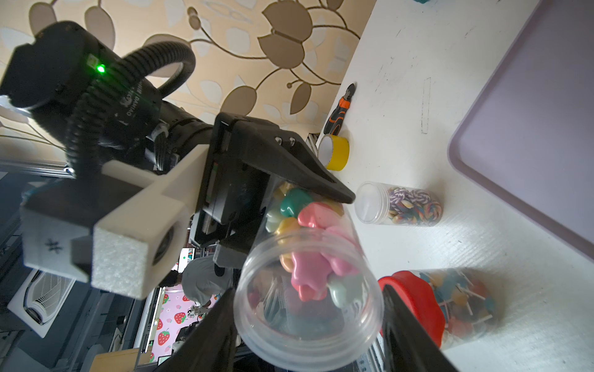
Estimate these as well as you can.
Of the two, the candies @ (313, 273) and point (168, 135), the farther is point (168, 135).
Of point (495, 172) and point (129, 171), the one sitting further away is point (495, 172).
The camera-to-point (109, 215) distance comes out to 7.5 centimetres.
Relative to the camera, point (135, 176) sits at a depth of 9.4 centimetres.
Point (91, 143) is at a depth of 8.9 centimetres.
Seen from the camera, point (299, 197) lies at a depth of 12.3 centimetres.
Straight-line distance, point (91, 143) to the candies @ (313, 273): 11.0 centimetres.
